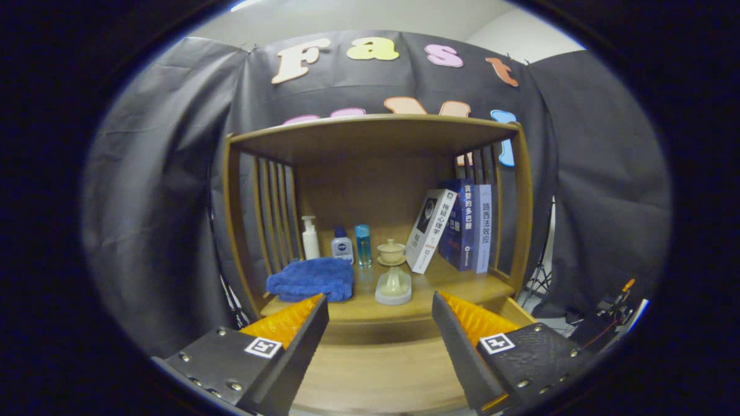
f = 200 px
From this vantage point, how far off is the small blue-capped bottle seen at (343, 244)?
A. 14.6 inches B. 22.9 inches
B.
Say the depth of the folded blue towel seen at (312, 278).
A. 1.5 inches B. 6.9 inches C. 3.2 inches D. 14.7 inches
D.
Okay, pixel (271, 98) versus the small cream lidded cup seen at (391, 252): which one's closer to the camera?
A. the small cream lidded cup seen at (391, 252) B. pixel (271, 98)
A.
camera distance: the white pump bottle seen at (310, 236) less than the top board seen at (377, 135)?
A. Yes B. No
B.
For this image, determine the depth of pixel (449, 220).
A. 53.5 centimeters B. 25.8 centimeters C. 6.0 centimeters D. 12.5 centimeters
A.
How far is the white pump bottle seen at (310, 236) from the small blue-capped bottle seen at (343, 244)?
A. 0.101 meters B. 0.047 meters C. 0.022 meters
A.
